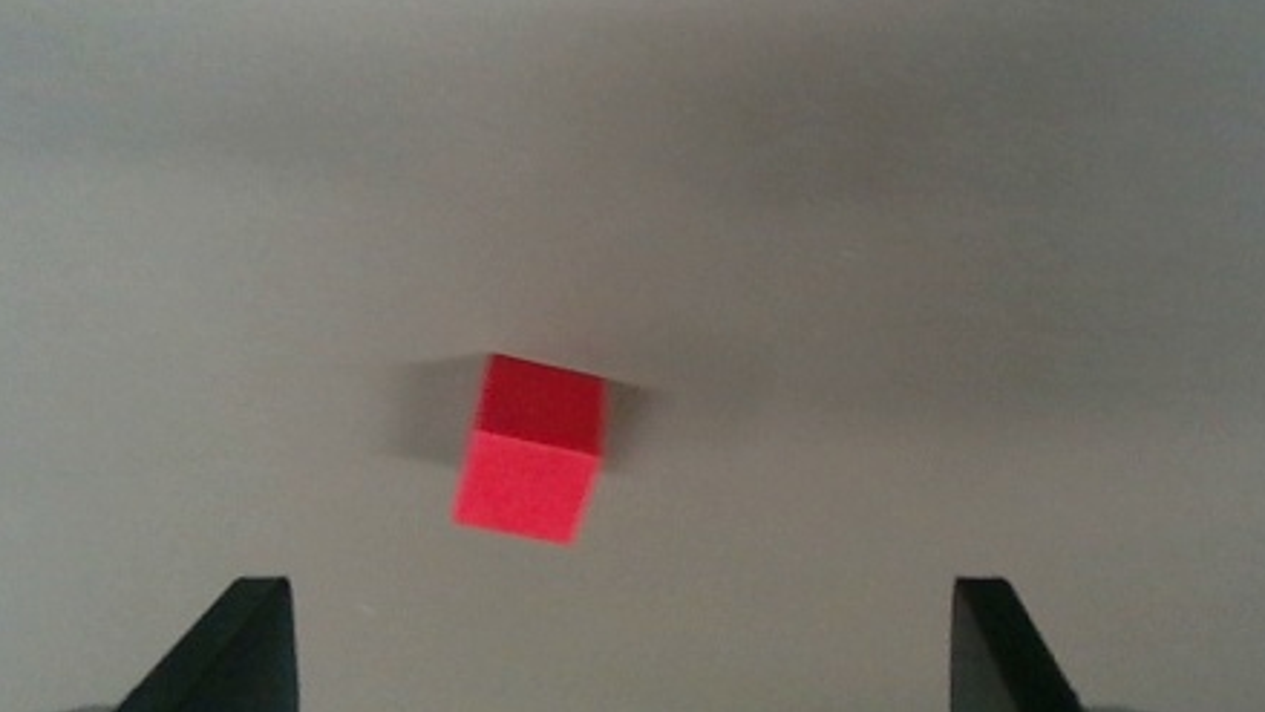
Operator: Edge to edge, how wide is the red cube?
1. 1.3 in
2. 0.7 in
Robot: 1. 1.3 in
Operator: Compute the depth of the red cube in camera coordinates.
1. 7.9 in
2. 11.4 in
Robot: 2. 11.4 in
